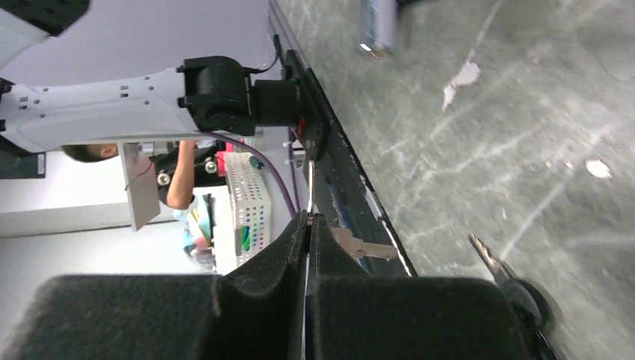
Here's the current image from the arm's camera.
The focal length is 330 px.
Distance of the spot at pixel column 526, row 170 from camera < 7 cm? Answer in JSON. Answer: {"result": false}
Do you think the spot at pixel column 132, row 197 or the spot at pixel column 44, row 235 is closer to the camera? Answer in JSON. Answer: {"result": "spot at pixel column 132, row 197"}
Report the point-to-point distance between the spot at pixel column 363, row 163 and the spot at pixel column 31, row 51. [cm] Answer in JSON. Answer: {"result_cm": 63.1}
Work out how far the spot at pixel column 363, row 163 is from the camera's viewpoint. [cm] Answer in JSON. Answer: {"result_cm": 30.0}
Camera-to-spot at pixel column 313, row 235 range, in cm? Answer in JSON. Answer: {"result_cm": 10.9}
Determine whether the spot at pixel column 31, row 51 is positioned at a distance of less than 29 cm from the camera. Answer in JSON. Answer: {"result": false}
